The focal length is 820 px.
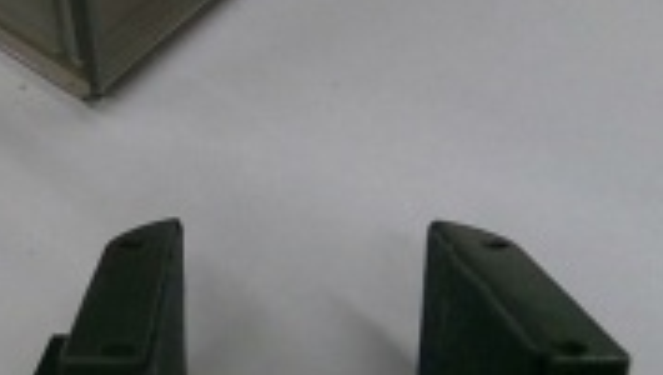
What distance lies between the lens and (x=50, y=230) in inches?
4.65

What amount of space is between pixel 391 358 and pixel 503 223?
30 mm

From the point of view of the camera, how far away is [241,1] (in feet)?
0.49

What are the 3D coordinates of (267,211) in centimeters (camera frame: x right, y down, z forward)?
(-1.0, 0.4, 12.5)

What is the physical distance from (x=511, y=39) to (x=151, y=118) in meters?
0.07

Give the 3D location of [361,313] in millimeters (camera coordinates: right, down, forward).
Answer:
(4, 18, 117)

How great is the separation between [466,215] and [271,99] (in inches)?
1.47

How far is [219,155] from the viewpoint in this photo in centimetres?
13.0

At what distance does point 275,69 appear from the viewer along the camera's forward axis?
5.59 inches

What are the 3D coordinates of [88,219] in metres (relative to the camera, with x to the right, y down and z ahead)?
(-0.037, 0.005, 0.120)

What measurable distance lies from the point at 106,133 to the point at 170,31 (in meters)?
0.02

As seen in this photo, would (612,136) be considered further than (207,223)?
Yes

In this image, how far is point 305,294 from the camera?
0.387ft

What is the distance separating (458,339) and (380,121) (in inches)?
2.40

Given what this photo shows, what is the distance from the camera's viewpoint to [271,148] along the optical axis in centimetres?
13.2

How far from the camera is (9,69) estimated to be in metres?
0.13

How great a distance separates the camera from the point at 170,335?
0.08 m

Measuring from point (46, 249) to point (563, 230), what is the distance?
7.9 centimetres

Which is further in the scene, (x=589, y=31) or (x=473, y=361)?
(x=589, y=31)

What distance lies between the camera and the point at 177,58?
140 millimetres

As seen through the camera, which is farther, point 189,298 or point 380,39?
point 380,39

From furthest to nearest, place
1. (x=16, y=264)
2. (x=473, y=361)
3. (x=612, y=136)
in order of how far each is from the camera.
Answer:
(x=612, y=136) → (x=16, y=264) → (x=473, y=361)

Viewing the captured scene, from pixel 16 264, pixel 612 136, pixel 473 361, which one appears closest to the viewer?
pixel 473 361
